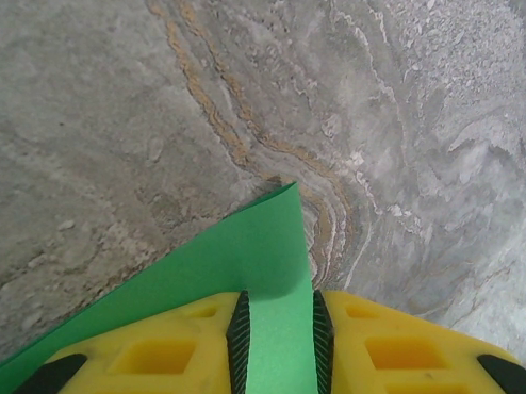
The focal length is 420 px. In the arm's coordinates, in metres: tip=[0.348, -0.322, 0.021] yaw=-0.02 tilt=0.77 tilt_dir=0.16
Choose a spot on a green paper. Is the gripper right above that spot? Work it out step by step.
Green paper: pixel (253, 251)
Where the gripper would land: (261, 300)
Gap right in the picture ≈ -0.002 m
Gap up in the picture ≈ 0.014 m
Picture right, in the arm's axes = (cos(yaw), sin(yaw)) = (cos(-0.02), sin(-0.02)) = (1.000, -0.020)
Picture up, in the arm's axes = (-sin(yaw), cos(yaw)) = (0.020, 1.000)
Move = gap right × picture right + gap up × picture up = -0.002 × (1.000, -0.020) + 0.014 × (0.020, 1.000) = (-0.002, 0.014) m
New position = tip + move = (0.348, -0.322) + (-0.002, 0.014) = (0.346, -0.308) m
Distance to move = √((-0.002)² + 0.014²) = 0.014 m
Lined up (within 0.02 m)? 0.014 < 0.02, so yes
